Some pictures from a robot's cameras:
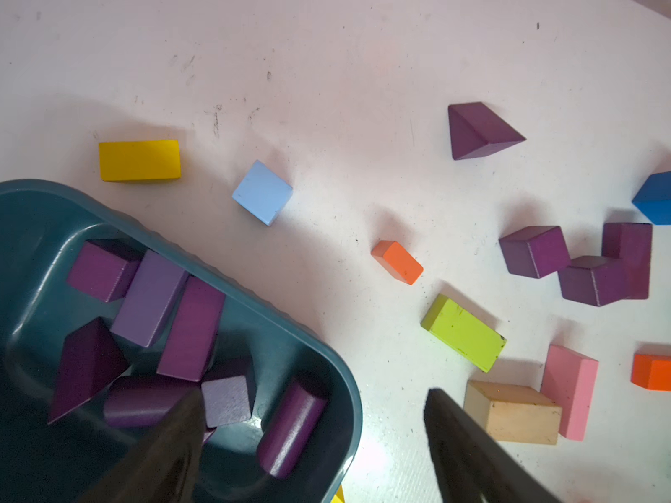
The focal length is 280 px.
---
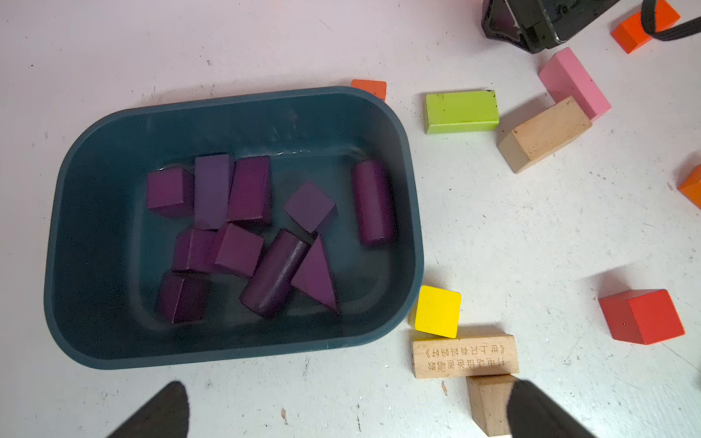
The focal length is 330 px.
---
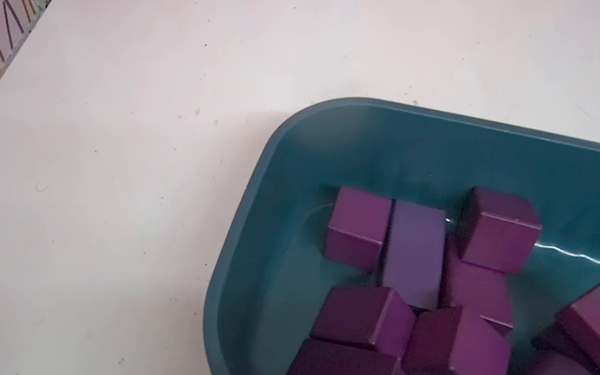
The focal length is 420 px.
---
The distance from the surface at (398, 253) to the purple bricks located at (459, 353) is sixty-two millimetres.
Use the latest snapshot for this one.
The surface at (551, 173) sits two hundred twenty-five millimetres from the camera.
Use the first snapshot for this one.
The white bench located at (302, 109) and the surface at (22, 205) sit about one hundred eighty-five millimetres from each other.
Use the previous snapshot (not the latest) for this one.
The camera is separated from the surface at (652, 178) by two hundred seventy-nine millimetres.
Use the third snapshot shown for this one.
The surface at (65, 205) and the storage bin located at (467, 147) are two hundred forty millimetres apart.
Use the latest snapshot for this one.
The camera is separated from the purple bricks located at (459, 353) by one hundred seventy-eight millimetres.
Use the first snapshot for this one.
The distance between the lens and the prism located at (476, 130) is two hundred eight millimetres.
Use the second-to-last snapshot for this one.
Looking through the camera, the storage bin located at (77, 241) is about two hundred thirty millimetres away.
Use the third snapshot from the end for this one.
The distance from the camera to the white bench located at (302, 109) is two hundred fourteen millimetres.
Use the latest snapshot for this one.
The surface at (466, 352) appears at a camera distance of one hundred eighty millimetres.
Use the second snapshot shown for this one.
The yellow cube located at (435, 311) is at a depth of two hundred thirty-three millimetres.
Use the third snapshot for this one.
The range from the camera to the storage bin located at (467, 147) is two hundred twenty-six millimetres.
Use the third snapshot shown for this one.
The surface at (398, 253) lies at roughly two hundred thirty millimetres from the camera.
